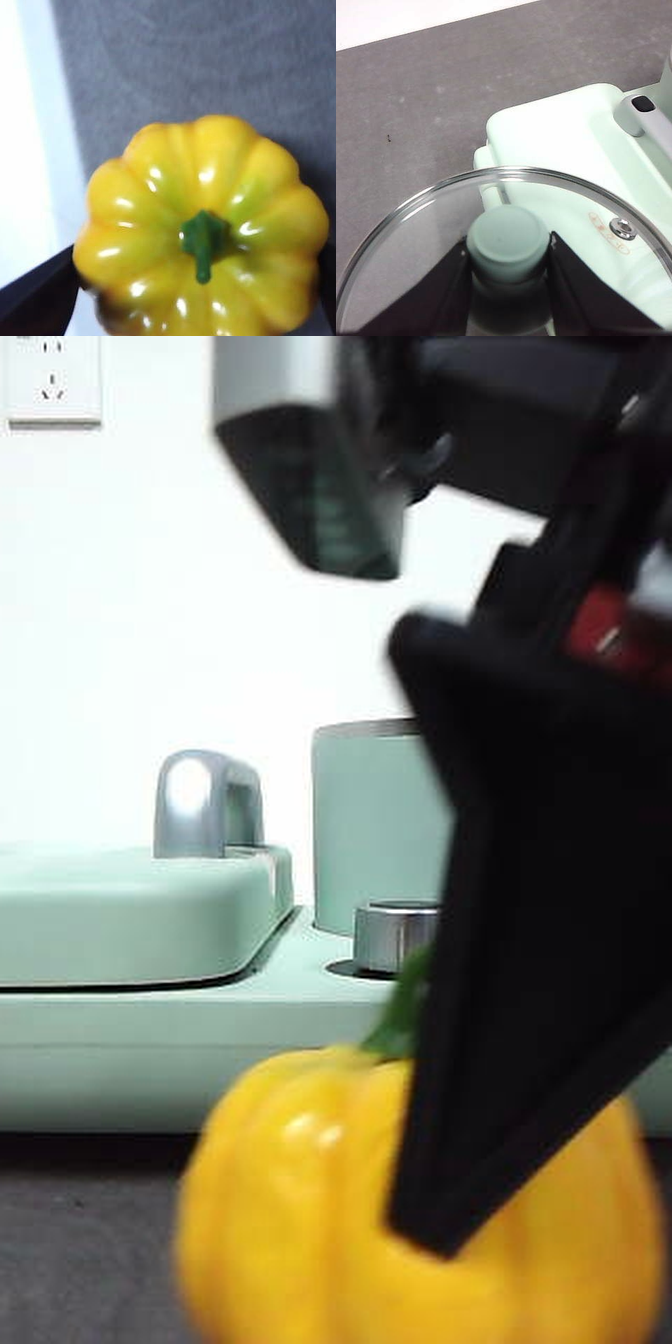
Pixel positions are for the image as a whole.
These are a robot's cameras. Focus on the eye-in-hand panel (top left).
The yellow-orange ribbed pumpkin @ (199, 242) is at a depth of 9.9 cm.
